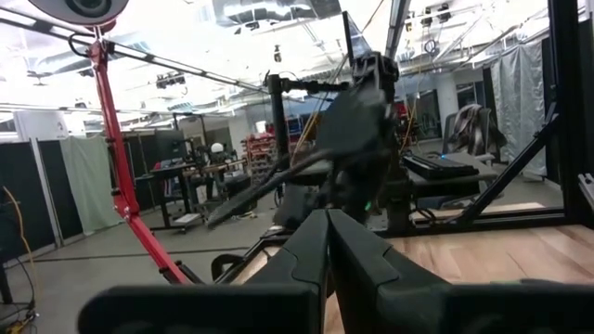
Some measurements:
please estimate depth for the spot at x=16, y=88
3.86 meters
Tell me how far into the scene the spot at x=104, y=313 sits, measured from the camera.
0.04 meters
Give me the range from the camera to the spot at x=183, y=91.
4.86 meters
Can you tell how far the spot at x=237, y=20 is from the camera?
3.90 meters
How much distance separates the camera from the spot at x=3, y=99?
3.79 meters
